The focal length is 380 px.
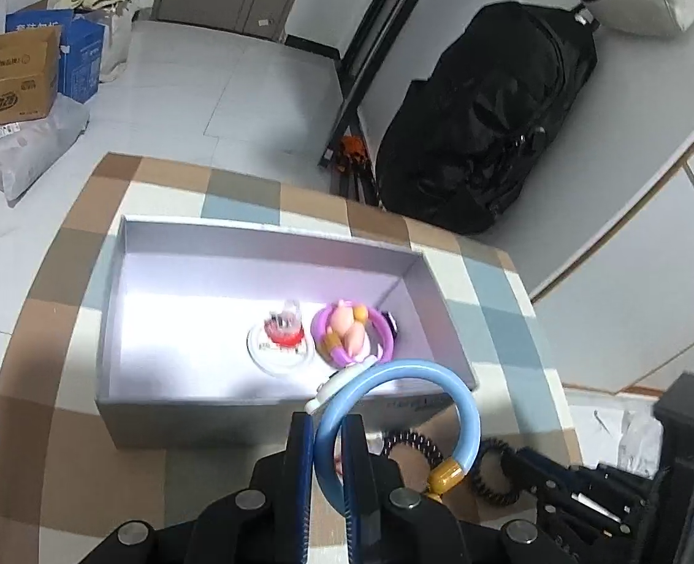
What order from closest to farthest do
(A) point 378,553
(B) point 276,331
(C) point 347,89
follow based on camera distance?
(A) point 378,553 → (B) point 276,331 → (C) point 347,89

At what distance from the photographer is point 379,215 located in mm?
366

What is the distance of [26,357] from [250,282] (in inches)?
5.54

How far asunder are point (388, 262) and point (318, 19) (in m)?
2.352

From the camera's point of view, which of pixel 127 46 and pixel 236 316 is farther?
pixel 127 46

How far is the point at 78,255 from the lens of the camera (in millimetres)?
199

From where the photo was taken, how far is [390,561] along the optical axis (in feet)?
0.190

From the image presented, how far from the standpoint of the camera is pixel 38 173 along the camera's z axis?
682 mm

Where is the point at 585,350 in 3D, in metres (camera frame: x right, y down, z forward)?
(0.526, 0.131, 0.701)

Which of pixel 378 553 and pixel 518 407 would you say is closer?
pixel 378 553

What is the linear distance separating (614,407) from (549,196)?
3.630ft

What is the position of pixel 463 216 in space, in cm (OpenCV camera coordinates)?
(17.5, -10.2, 54.9)

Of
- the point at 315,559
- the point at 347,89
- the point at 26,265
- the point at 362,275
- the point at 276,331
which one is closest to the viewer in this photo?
the point at 315,559

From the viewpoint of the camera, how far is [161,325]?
0.197 m

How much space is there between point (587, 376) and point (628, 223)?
0.592 meters

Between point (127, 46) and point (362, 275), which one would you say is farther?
point (127, 46)

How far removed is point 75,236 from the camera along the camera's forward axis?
0.679ft

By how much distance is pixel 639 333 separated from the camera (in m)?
0.664

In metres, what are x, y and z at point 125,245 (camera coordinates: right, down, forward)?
(-0.112, -0.022, 0.169)

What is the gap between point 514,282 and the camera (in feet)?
1.310

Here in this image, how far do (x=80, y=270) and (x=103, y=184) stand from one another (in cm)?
9.0

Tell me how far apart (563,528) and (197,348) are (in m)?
0.231

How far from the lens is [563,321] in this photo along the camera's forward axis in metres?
0.590
